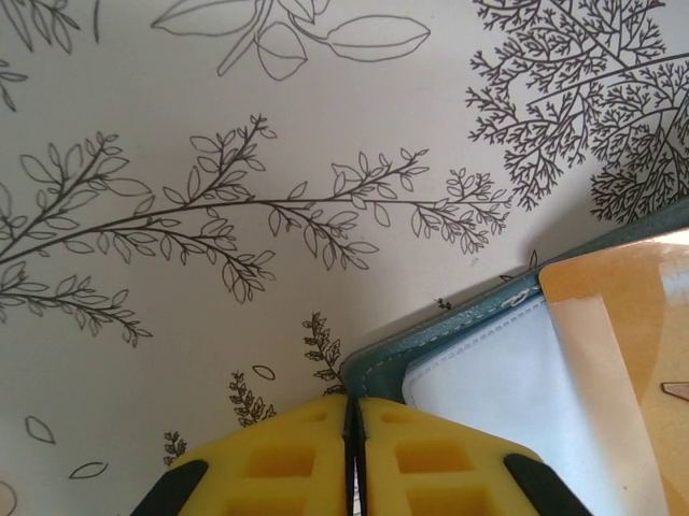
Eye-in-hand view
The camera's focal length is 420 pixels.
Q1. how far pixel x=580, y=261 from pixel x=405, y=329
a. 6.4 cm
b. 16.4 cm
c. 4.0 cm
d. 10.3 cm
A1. c

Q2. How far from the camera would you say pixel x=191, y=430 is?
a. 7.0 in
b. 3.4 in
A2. b

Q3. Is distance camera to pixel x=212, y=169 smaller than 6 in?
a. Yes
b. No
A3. a

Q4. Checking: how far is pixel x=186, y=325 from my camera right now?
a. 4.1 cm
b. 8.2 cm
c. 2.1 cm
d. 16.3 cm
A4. b

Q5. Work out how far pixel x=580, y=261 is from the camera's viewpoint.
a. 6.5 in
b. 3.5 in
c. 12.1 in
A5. b

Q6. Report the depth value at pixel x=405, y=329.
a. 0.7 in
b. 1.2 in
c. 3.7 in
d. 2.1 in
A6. c

